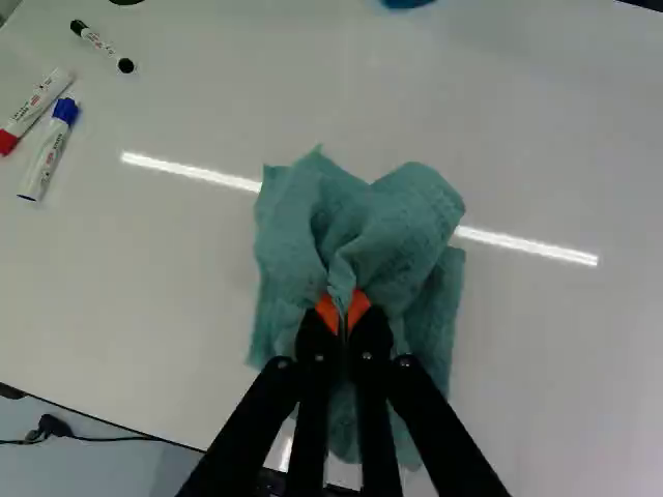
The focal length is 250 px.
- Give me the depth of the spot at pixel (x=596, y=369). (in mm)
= 201
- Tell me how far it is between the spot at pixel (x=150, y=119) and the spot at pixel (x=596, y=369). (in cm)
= 49.5
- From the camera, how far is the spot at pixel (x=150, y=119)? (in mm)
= 269
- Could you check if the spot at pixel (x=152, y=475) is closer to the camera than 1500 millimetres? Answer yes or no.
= Yes
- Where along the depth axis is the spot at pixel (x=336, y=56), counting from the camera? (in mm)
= 283
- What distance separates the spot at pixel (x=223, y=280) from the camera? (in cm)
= 22.6
